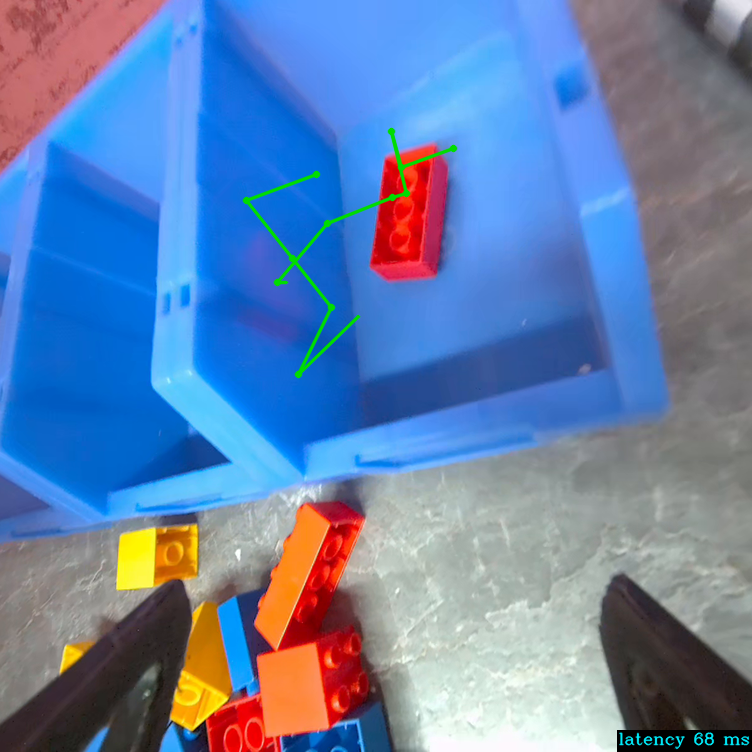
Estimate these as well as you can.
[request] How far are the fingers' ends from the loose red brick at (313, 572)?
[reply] approximately 13.4 centimeters
